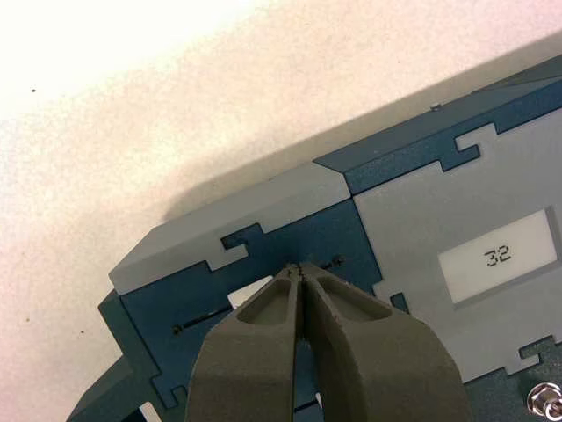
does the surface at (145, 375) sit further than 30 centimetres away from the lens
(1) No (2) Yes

1

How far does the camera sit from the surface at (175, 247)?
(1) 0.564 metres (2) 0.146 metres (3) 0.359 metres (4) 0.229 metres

2

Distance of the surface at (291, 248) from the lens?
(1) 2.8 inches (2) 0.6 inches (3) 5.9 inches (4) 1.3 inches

3

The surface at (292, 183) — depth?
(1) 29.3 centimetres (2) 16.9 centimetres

2

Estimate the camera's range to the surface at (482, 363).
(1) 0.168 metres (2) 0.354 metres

1

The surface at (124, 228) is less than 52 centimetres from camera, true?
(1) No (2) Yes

2

